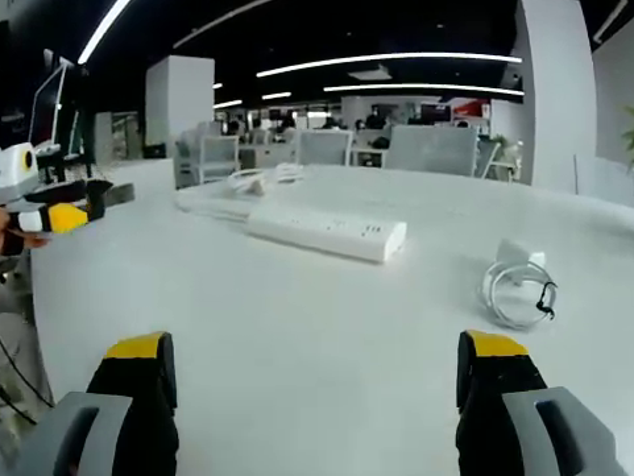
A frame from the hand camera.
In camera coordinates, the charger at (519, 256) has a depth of 22.1 cm.
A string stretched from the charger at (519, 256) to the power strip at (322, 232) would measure 21.9 cm.
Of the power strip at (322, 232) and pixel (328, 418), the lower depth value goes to pixel (328, 418).
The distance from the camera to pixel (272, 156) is 296.8 cm.
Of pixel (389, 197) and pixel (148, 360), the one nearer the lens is pixel (148, 360).
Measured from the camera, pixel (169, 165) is 197.2 cm away.
